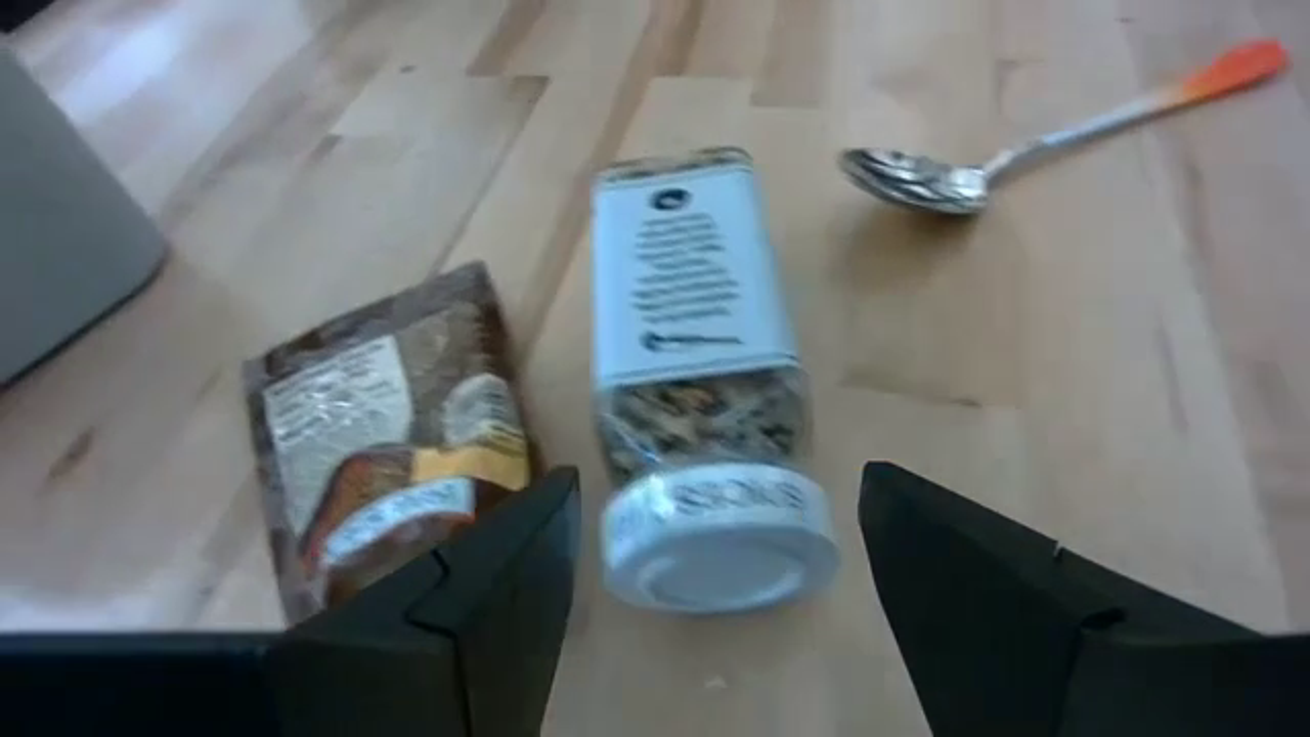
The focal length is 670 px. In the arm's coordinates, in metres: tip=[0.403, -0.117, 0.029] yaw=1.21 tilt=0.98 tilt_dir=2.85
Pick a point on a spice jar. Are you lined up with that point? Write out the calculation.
Spice jar: at (717, 523)
Where the gripper would land if lowered vertically: (722, 497)
Offset right in the image ≈ 0.000 m
Offset up in the image ≈ -0.004 m
Image right, in the arm's axes = (cos(yaw), sin(yaw)) = (cos(1.21), sin(1.21)) = (0.353, 0.936)
Image up, in the arm's axes = (-sin(yaw), cos(yaw)) = (-0.936, 0.353)
Move = offset right * image right + offset up * image up = 0.000 * (0.353, 0.936) + (-0.004) * (-0.936, 0.353) = (0.004, -0.001) m
Target = tip + move = (0.403, -0.117) + (0.004, -0.001) = (0.407, -0.118) m
Length of the move = sqrt(0.004^2 + (-0.001)^2) = 0.004 m
Lined up (within 0.02 m)? 0.004 < 0.02, so yes
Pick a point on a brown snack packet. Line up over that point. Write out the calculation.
Brown snack packet: at (394, 453)
Where the gripper would land if lowered vertically: (722, 497)
Offset right in the image ≈ -0.070 m
Offset up in the image ≈ 0.022 m
Image right, in the arm's axes = (cos(yaw), sin(yaw)) = (cos(1.21), sin(1.21)) = (0.353, 0.936)
Image up, in the arm's axes = (-sin(yaw), cos(yaw)) = (-0.936, 0.353)
Move = offset right * image right + offset up * image up = -0.070 * (0.353, 0.936) + 0.022 * (-0.936, 0.353) = (-0.045, -0.058) m
Target = tip + move = (0.403, -0.117) + (-0.045, -0.058) = (0.358, -0.175) m
Length of the move = sqrt((-0.045)^2 + (-0.058)^2) = 0.073 m
Lined up already (within 0.02 m)? 0.073 >= 0.02, so no
